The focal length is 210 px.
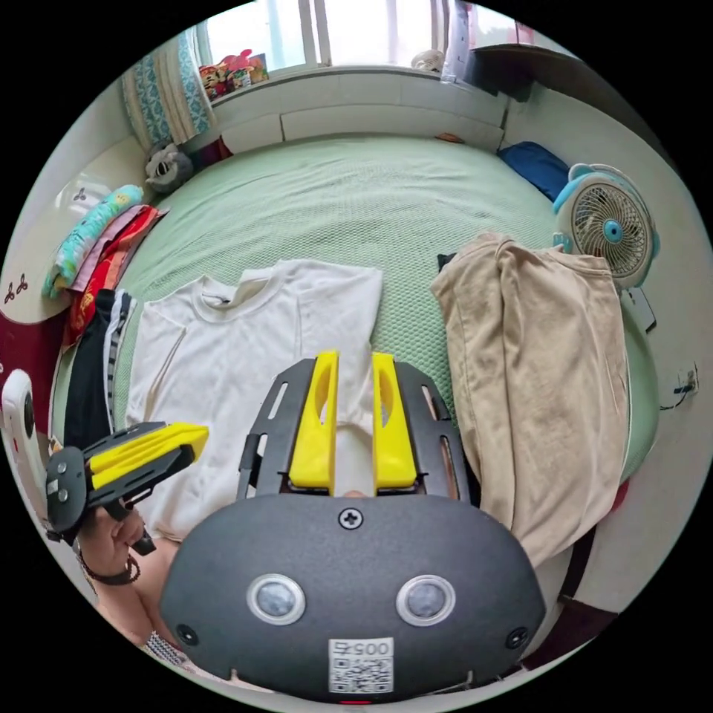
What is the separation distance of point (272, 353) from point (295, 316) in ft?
0.200

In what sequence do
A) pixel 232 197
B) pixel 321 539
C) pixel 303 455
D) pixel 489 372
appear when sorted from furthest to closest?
pixel 232 197
pixel 489 372
pixel 303 455
pixel 321 539

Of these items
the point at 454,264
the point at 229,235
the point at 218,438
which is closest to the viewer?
the point at 454,264

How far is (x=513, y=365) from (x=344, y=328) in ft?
0.646

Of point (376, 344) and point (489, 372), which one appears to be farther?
point (376, 344)

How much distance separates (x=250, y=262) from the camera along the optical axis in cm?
32.9

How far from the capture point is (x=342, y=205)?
381mm

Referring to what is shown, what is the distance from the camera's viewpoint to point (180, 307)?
0.989ft

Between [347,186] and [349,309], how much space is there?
1.377 ft

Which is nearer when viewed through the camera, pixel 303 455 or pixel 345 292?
pixel 303 455

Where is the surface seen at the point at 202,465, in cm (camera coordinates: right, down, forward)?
(-21.2, 14.0, 21.3)

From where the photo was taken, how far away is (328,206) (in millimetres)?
381

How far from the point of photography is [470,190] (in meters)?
0.427

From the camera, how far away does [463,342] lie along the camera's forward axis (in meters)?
0.188

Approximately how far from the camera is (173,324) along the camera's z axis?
28.7cm

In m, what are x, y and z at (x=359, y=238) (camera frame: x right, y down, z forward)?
(-0.001, -0.221, 0.338)

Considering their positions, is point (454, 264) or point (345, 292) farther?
point (345, 292)

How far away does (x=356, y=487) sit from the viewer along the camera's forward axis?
204 mm

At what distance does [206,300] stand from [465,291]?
1.277 ft

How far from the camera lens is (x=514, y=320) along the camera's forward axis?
15.4 centimetres

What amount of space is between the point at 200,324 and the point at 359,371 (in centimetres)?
28.3

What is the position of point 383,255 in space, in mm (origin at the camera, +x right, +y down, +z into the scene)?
(40, -173, 316)

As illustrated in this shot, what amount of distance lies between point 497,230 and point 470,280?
1.048 ft
